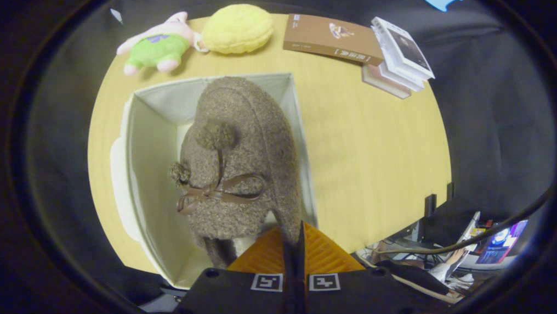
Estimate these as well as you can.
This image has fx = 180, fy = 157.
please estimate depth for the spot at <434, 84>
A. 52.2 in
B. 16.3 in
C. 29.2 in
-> C. 29.2 in
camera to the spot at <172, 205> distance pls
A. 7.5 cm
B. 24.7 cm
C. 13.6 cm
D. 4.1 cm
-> B. 24.7 cm
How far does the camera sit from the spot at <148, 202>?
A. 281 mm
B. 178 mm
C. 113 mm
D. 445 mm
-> B. 178 mm
